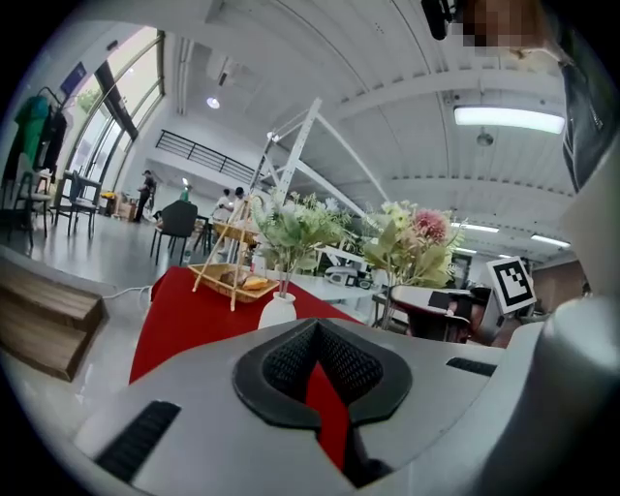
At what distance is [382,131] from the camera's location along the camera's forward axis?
64.54 inches

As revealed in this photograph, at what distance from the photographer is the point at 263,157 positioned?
1.163m

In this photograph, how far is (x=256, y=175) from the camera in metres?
1.170

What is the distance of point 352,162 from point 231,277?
1.332 metres

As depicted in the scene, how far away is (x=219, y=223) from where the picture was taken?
0.400 metres

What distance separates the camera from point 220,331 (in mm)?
246

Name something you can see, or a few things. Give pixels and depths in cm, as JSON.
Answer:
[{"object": "vase", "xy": [278, 311], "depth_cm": 21.3}]

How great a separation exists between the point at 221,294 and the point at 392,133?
100.73 inches

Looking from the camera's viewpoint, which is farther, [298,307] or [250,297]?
[298,307]

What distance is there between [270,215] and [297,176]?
782 millimetres

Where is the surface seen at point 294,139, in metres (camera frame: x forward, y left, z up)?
(1.100, 0.160, 0.937)

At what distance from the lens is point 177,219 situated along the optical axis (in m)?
1.310

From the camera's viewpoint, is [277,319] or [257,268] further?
[257,268]

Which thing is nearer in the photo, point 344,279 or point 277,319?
point 277,319

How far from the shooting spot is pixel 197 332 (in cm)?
21.4

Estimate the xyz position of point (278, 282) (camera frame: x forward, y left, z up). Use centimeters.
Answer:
(55.8, 13.4, -14.1)

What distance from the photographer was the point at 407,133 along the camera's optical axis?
1.513 metres

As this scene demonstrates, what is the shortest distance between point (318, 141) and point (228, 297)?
49.76 inches
